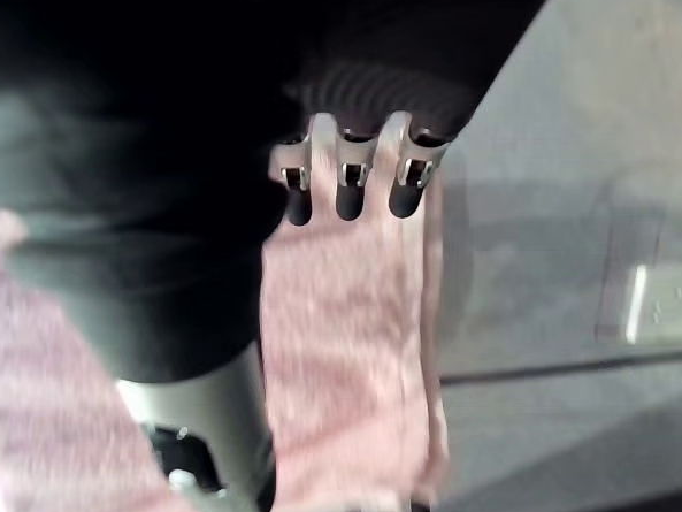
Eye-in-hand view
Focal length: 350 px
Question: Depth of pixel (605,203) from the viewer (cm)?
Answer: Approximately 39.4 centimetres.

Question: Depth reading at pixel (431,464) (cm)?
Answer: Estimated at 36.1 centimetres.

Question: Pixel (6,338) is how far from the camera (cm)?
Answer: It's about 25.5 centimetres away.

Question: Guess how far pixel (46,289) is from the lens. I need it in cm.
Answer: Roughly 5.9 centimetres from the viewpoint.

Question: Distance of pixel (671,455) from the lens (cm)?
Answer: I'd say 45.7 centimetres.

